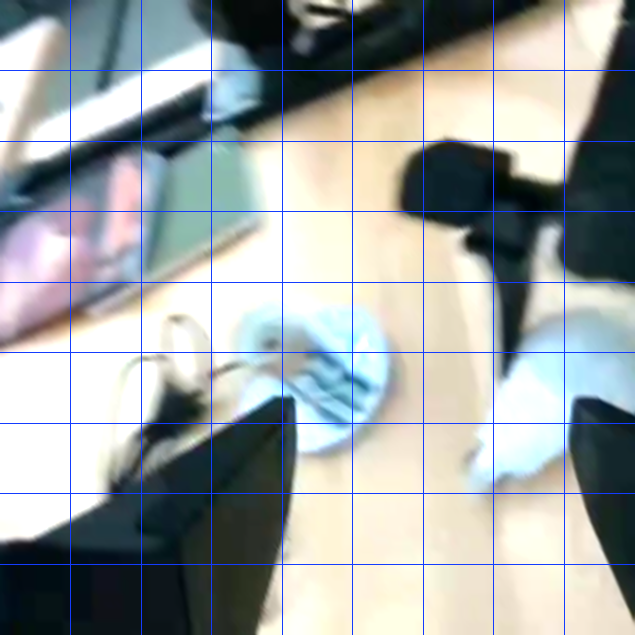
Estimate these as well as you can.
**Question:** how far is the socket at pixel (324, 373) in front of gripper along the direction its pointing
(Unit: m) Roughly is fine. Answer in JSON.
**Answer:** {"result_m": 0.21}

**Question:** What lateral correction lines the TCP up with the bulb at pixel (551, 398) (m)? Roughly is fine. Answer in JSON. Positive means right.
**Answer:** {"right_m": 0.07}

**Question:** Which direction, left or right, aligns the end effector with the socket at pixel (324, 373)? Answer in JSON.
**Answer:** {"result": "left"}

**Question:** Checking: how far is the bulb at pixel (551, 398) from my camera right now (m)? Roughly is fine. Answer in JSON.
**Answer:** {"result_m": 0.26}

